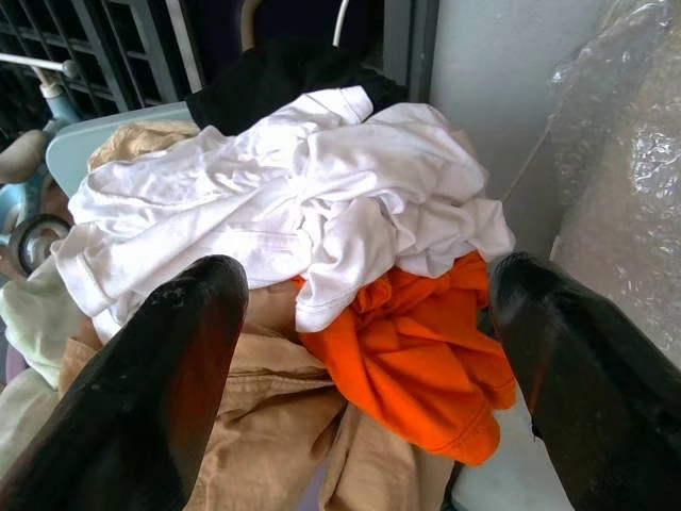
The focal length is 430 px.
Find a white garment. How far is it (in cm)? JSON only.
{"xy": [332, 199], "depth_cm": 24.5}
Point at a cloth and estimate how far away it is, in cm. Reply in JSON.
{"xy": [280, 69], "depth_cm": 38.1}
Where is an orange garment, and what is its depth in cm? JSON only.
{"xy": [405, 353], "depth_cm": 23.2}
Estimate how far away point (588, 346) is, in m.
0.067
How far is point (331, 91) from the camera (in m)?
0.351
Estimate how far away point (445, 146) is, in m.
0.276
